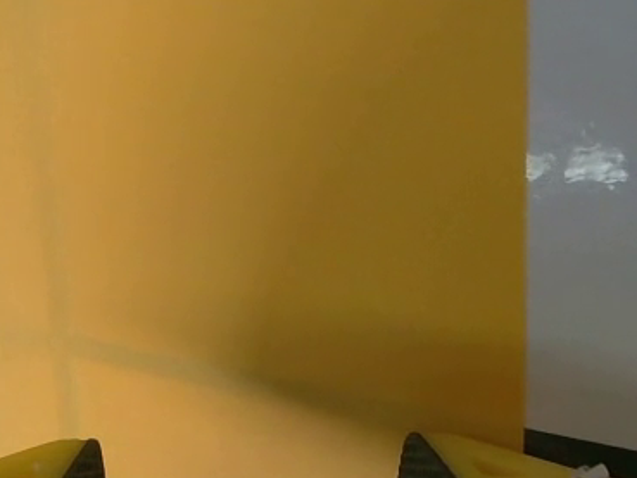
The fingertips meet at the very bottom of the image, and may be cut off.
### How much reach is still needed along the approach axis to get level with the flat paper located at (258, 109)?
2.7 centimeters.

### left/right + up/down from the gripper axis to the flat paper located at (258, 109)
Right by 0.1 centimeters; up by 4.3 centimeters.

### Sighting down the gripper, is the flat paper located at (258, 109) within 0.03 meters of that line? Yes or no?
No.

